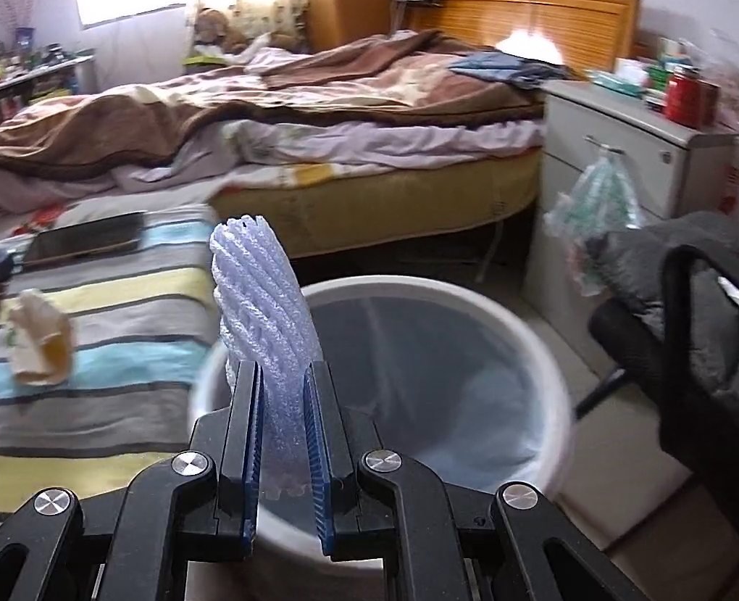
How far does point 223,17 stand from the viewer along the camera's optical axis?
2.274 metres

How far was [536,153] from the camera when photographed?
972 millimetres

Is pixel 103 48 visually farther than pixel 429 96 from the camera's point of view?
Yes

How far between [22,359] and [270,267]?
24.3cm

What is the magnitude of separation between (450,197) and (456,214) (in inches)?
1.74

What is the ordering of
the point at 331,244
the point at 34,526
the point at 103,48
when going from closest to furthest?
the point at 34,526 < the point at 331,244 < the point at 103,48

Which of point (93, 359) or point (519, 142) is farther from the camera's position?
point (519, 142)

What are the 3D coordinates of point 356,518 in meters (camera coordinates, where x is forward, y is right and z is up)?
(0.073, -0.001, -0.039)

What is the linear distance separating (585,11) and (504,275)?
2.804ft

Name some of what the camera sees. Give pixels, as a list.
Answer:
- white foam mesh fruit sleeve (262, 322)

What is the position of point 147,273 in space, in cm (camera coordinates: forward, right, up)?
(38.4, -20.8, 2.4)

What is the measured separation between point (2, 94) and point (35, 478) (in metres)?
2.901

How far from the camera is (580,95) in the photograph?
0.787 meters

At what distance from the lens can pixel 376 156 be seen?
0.929 metres

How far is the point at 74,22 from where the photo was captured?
1.991 m

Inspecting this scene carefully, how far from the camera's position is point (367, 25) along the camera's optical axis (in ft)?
6.562

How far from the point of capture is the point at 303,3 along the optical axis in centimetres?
238.0

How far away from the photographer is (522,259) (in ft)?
3.969
